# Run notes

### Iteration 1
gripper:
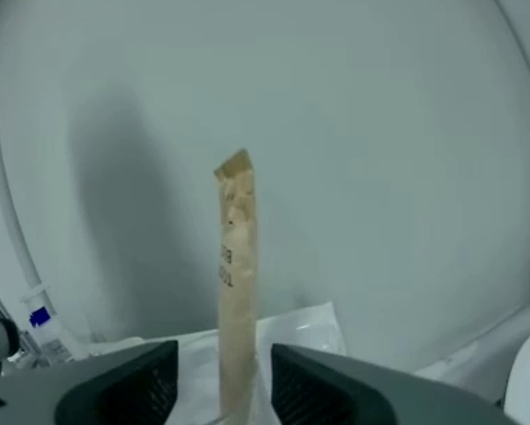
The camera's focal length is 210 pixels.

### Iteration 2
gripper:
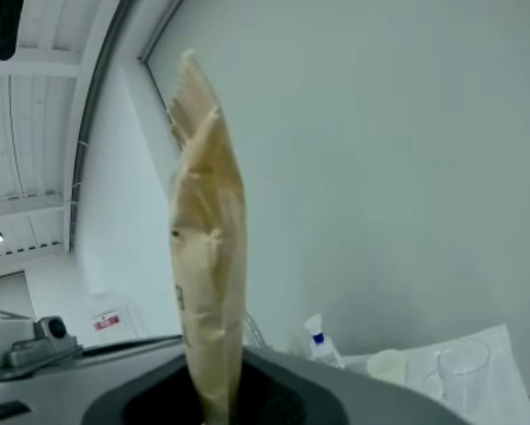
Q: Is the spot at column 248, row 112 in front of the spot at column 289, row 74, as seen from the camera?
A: nope
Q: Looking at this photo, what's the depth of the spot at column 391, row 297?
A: 18.5 inches
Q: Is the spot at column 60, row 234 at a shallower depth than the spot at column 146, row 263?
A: nope
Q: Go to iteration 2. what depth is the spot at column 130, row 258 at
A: 41.5 inches
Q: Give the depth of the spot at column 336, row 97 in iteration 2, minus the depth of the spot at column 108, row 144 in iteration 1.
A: 7.5 inches
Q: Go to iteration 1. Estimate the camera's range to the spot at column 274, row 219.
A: 13.3 inches
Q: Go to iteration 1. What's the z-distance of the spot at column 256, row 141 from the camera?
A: 12.8 inches
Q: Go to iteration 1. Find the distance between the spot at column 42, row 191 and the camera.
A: 13.9 inches
